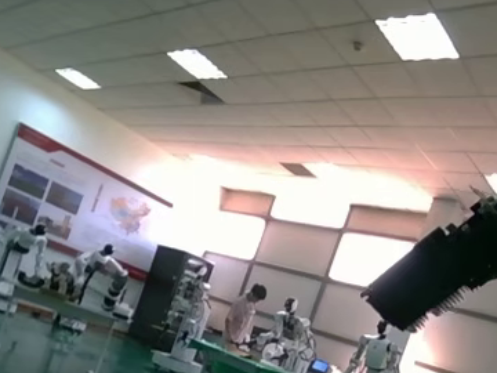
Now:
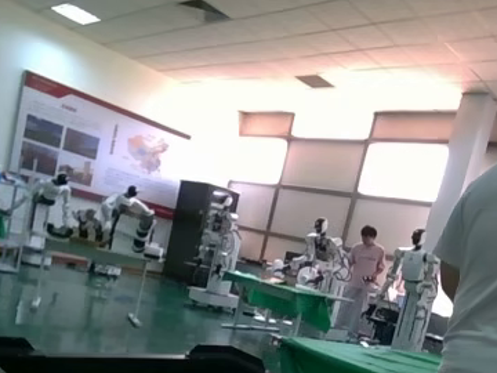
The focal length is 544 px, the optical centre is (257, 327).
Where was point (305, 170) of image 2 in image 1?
[280, 250]
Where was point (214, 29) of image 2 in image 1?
[209, 111]
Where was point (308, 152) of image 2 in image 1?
[284, 234]
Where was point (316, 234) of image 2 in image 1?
[286, 312]
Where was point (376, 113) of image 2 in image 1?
[352, 206]
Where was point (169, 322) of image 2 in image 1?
out of view
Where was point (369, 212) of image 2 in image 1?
[337, 297]
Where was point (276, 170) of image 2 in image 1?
[252, 247]
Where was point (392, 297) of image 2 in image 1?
out of view
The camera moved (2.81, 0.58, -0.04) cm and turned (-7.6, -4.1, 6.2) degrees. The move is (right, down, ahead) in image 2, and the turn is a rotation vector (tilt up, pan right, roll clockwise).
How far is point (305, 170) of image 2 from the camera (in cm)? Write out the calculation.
In image 1: (280, 250)
Lens distortion: small
Without the rotation = (280, 250) rotated by (7.6, 4.1, -6.2) degrees = (308, 170)
Disparity in x = 308 - 305 = 3 px, too small to triangulate
Estimated depth: about 800.8 cm
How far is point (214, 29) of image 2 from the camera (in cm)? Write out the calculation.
In image 1: (209, 111)
Lens distortion: small
Without the rotation = (209, 111) rotated by (7.6, 4.1, -6.2) degrees = (218, 29)
Disparity in x = 218 - 214 = 4 px, too small to triangulate
Estimated depth: about 637.3 cm
